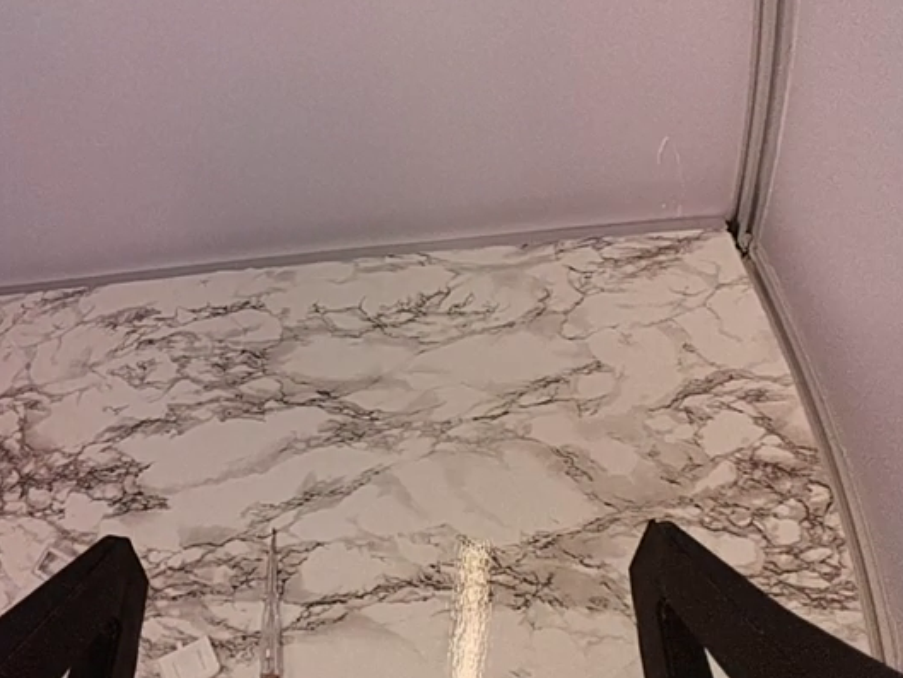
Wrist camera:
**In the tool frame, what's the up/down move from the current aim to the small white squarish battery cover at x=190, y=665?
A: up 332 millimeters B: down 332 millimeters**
B: down 332 millimeters

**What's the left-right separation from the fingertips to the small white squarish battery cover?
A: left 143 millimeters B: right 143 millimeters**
A: left 143 millimeters

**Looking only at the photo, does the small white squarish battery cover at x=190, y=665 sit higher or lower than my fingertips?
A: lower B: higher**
A: lower

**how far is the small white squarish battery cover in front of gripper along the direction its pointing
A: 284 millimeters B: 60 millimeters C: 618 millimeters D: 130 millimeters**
D: 130 millimeters

